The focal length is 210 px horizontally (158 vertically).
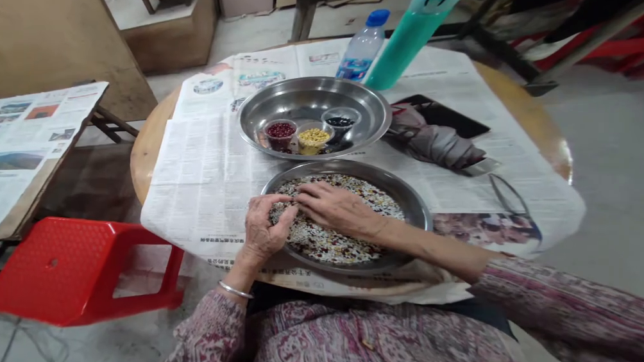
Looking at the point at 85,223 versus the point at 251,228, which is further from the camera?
the point at 85,223

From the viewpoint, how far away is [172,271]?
592mm

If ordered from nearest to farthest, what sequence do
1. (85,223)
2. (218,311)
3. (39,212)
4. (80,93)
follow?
(218,311), (85,223), (39,212), (80,93)

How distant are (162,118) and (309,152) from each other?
0.431 m

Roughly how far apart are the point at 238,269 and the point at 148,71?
2215 mm

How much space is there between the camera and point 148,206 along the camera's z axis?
333 millimetres

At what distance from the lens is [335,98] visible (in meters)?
0.471

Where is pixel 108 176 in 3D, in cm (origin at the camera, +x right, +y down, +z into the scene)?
(-120.3, -3.9, 83.3)

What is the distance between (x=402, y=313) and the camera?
433 millimetres

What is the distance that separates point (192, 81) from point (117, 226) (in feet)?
2.055

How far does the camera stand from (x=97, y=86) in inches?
22.60

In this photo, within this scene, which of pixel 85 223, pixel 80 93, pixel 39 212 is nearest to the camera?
pixel 85 223

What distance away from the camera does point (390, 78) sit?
597mm

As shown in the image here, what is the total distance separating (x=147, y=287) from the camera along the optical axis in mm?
643

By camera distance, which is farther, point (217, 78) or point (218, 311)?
point (217, 78)

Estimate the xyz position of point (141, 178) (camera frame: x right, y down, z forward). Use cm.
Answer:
(-39.5, -0.9, 36.1)

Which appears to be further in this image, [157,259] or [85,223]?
[157,259]

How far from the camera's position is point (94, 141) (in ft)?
3.036

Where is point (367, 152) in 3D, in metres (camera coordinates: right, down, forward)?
(0.079, -0.075, 0.506)

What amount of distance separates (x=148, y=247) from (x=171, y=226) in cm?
67.3

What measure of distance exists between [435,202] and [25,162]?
1144 mm

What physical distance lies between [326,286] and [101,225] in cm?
54.5

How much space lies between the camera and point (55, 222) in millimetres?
309
